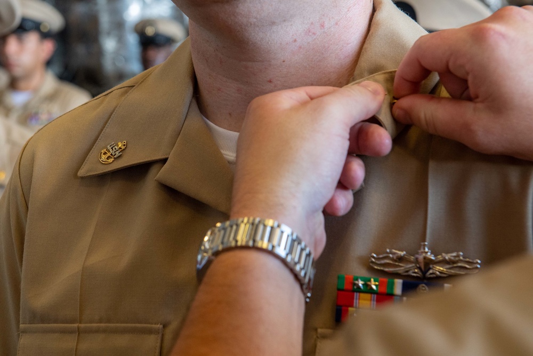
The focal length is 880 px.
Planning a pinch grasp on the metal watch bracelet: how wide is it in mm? 17mm.
